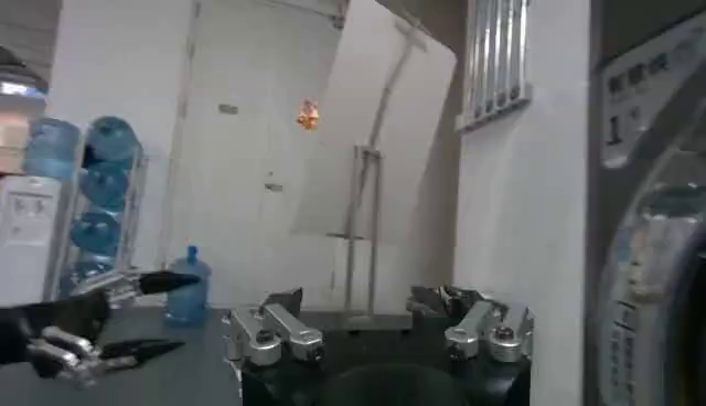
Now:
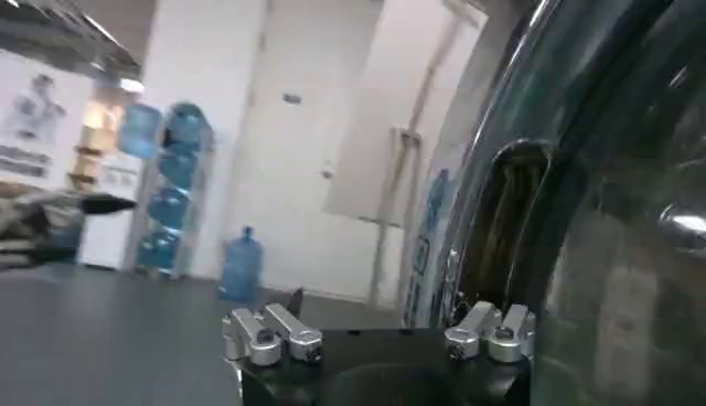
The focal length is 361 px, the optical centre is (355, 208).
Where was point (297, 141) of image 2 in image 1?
[236, 153]
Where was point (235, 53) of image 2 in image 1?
[161, 61]
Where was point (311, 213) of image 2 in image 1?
[257, 226]
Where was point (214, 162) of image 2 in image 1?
[145, 179]
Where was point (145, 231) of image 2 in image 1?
[68, 261]
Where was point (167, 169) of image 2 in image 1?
[91, 190]
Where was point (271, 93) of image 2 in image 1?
[205, 103]
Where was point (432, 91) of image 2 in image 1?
[389, 109]
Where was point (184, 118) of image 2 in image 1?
[111, 134]
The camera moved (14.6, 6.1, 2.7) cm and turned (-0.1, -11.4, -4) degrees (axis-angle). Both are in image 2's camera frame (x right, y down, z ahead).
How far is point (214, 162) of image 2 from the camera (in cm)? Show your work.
In image 1: (145, 179)
Lens distortion: small
Without the rotation = (145, 179) rotated by (0.1, 11.4, 4) degrees = (234, 170)
Parallax in x = 234 - 214 = 20 px
Pixels from centre = 234 - 355 = -121 px
Depth = (focal length * move right - pixels from centre * move ahead) / parallax = (361 * 14.6 - (-121) * 2.7) / 20 = (5270.6 - (-326.7)) / 20 = 5597.3 / 20 = 279.9 cm
